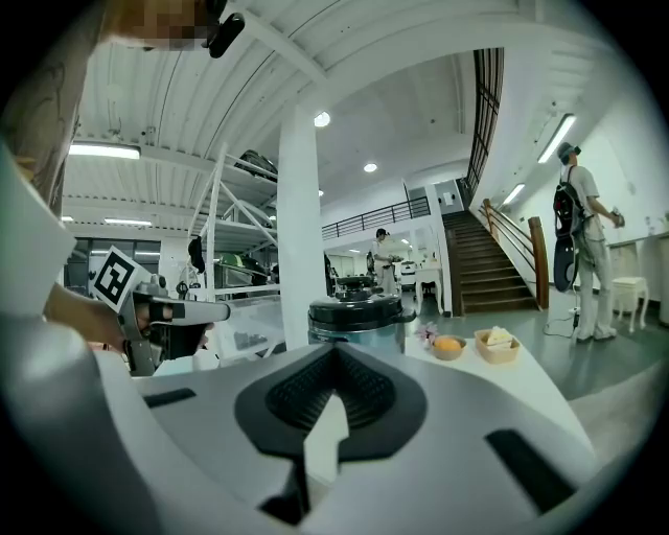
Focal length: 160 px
How far off is the spot at 353,129 from whoever took this picture in m? 4.26 m.
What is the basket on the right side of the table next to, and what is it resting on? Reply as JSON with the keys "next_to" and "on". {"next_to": "a round bowl with something orange in it", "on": "a white table"}
If I'm looking through this camera, how far away is the point at 358,320 in m? 0.30 m.
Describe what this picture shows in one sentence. A fisheye view from a gripper shows a large white room with a staircase, metal shelving, a table holding a dark-lidded pot-like appliance and small containers, and people standing in the background, some with equipment on their backs.
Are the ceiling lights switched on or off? Switched on
